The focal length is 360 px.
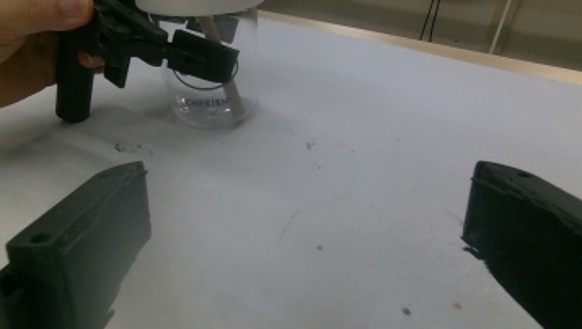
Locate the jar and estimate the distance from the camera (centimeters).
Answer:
(211, 93), 23.5 centimeters

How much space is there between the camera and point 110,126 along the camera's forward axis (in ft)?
0.864

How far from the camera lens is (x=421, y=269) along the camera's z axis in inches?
6.63

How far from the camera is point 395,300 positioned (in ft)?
0.511

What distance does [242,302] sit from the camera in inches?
6.03

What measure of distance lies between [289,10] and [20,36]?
1.592 meters

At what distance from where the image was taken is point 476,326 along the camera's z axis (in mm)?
147

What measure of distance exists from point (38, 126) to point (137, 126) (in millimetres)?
78

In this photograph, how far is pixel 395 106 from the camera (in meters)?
0.291

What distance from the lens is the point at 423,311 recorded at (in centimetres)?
15.2

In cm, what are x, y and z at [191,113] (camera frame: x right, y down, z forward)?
(-7.0, -3.6, 24.6)

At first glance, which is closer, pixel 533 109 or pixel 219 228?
pixel 219 228

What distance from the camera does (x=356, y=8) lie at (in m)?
1.474

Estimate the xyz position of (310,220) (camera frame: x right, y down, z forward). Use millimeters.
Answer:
(10, 30, 191)

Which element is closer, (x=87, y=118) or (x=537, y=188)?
(x=537, y=188)

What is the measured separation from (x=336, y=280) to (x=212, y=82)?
14.4cm

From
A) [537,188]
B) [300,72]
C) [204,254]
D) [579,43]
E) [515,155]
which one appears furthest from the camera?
[579,43]

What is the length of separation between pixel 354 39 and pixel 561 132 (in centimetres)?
23.2
